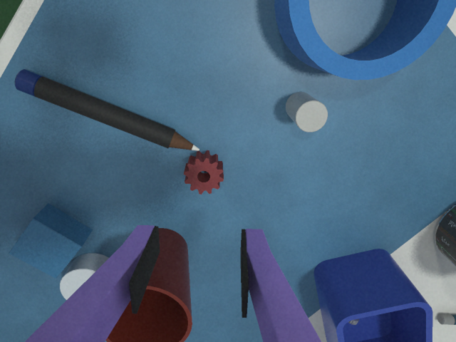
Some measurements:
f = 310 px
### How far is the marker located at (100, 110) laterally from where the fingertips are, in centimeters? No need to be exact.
8 cm to the left

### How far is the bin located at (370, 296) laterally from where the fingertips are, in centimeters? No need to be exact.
13 cm to the right

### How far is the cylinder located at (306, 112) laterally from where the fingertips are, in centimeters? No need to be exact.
7 cm to the right

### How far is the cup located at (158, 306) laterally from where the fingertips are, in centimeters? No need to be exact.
5 cm to the left

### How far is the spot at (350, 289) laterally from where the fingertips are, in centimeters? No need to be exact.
12 cm to the right

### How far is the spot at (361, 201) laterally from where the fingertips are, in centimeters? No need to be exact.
13 cm to the right

